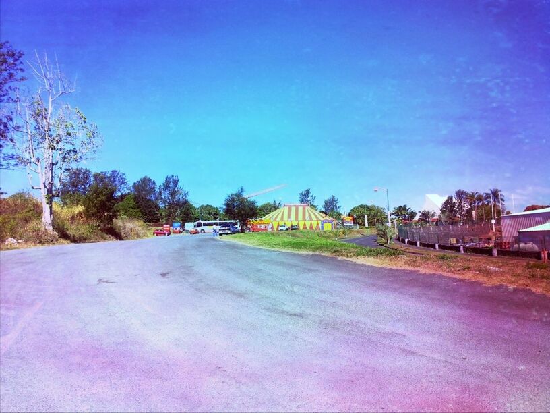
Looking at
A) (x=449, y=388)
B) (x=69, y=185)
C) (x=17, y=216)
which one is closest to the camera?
(x=449, y=388)

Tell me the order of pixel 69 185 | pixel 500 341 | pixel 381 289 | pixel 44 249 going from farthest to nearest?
pixel 69 185, pixel 44 249, pixel 381 289, pixel 500 341

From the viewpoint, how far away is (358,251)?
1582cm

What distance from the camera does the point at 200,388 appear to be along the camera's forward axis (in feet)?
12.7

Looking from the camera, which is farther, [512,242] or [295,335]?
[512,242]

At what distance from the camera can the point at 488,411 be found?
3271 mm

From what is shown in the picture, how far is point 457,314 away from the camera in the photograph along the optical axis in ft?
20.1

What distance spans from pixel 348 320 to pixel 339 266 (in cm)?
616

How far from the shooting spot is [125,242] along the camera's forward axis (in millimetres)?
25703

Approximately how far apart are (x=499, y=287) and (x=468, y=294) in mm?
1145

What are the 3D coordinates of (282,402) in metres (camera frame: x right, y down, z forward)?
(0.08, 1.90, 3.52)

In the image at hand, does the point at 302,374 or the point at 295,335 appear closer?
the point at 302,374

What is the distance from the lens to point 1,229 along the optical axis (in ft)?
66.9

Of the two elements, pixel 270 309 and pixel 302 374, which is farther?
pixel 270 309

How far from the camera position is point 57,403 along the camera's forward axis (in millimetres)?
3744

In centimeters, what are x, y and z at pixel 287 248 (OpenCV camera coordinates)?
(69, 229, 2006)

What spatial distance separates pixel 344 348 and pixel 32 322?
17.6ft

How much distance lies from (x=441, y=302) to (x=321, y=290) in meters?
2.53

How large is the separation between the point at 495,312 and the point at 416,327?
5.62ft

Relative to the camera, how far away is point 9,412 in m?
3.66

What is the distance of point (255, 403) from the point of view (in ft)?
11.6

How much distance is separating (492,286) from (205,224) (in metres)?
62.4

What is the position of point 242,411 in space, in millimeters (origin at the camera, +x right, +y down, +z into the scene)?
(-299, 1915, 3393)
